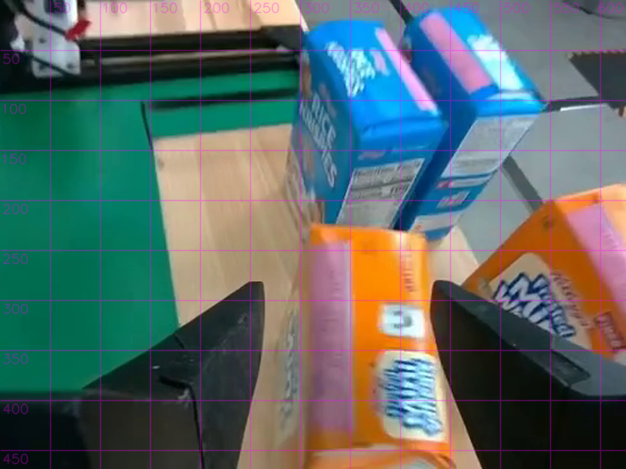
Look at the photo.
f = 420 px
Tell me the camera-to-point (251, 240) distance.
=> Around 27.4 centimetres
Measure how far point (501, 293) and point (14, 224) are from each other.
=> Around 43.6 centimetres
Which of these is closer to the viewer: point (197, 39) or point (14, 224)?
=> Point (14, 224)
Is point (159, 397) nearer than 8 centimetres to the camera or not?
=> Yes
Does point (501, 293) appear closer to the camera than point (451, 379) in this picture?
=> No
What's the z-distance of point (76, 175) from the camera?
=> Around 45.1 centimetres
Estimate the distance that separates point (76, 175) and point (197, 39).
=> Around 25.7 centimetres
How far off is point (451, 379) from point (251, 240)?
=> Around 19.5 centimetres
